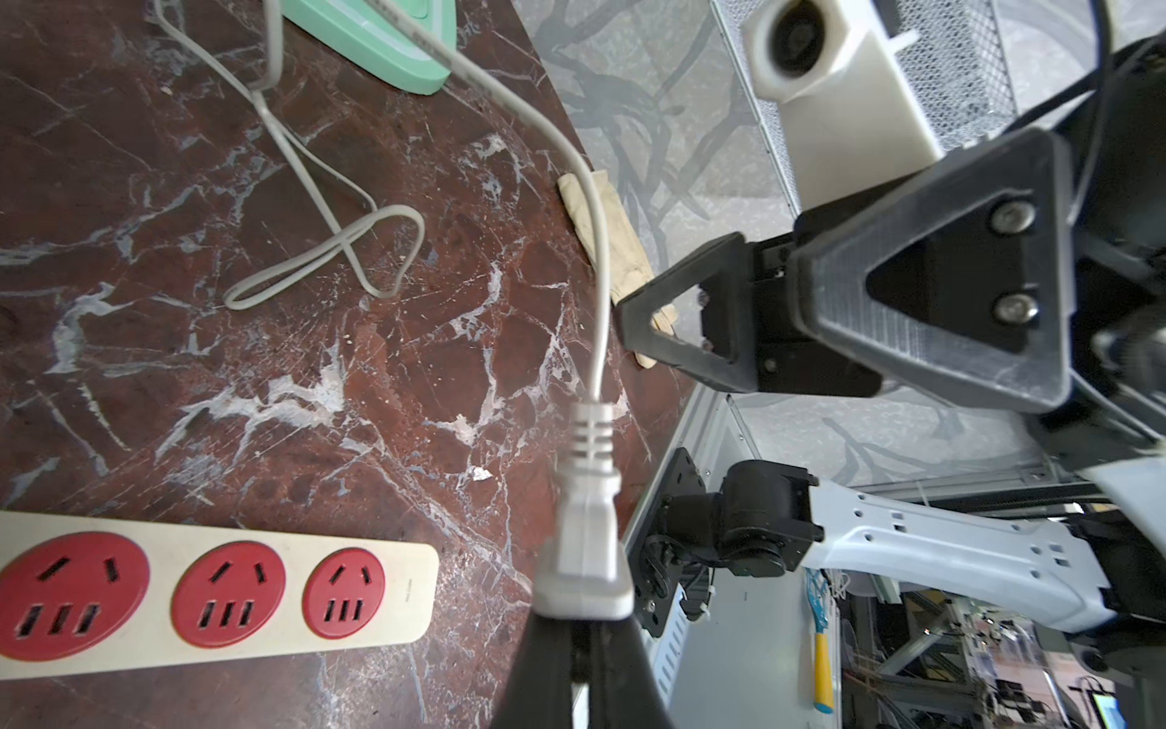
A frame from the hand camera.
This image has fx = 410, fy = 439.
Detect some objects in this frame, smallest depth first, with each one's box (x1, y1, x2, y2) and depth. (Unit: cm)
- white power strip: [0, 512, 438, 679]; 14.9 cm
- mint green plastic object: [283, 0, 456, 95]; 30.2 cm
- beige cloth: [557, 170, 677, 368]; 54.7 cm

